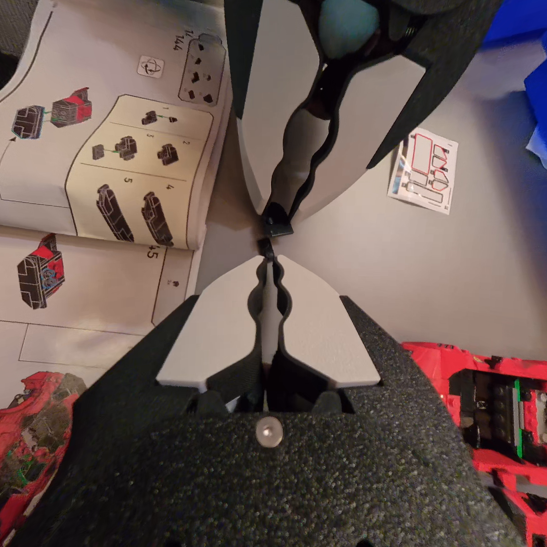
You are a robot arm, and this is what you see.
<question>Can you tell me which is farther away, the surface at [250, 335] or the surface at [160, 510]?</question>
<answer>The surface at [250, 335].</answer>
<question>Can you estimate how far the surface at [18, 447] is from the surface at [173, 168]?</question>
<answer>Approx. 0.171 meters.</answer>
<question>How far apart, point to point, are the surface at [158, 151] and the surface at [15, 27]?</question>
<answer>Approx. 0.225 meters.</answer>
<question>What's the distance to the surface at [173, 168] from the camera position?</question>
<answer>Approx. 0.130 meters.</answer>
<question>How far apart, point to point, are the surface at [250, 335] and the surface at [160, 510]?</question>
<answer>Approx. 0.044 meters.</answer>
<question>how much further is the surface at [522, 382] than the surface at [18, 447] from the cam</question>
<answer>Approx. 0.025 meters.</answer>
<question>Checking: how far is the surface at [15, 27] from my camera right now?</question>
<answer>Approx. 0.201 meters.</answer>
